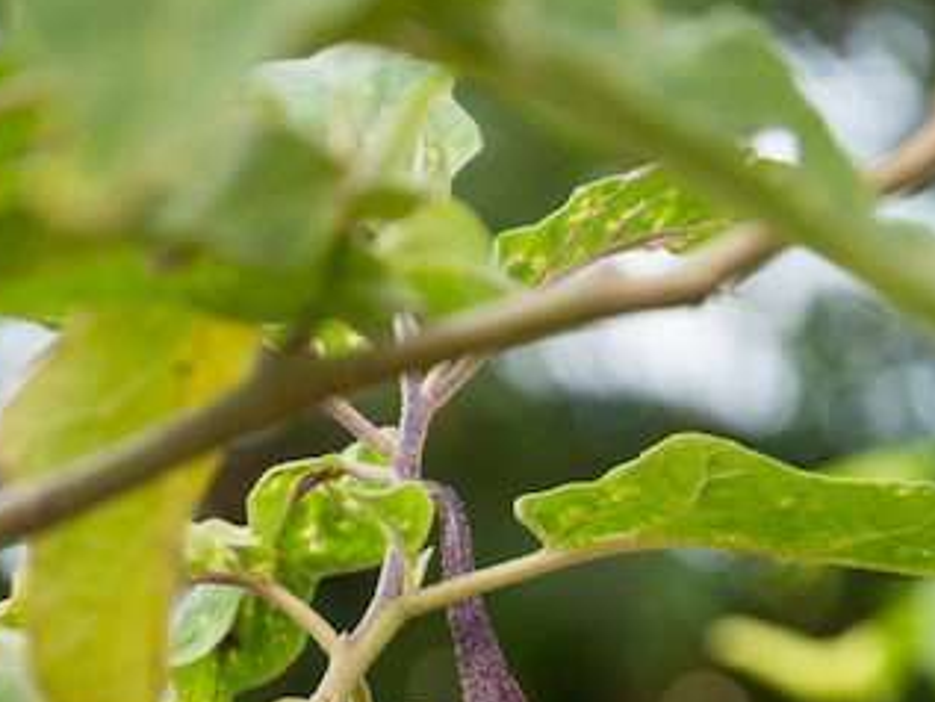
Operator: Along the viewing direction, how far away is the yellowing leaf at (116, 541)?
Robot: 0.707 m
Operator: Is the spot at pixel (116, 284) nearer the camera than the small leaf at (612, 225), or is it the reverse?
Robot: The spot at pixel (116, 284)
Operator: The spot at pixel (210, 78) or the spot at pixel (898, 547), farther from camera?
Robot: The spot at pixel (898, 547)
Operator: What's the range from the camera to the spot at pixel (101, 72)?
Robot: 0.554 m
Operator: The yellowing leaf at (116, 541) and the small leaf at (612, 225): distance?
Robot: 0.259 m
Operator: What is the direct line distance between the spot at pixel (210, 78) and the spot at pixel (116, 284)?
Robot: 0.127 m
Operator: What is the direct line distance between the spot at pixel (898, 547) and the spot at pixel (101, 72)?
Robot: 0.347 m
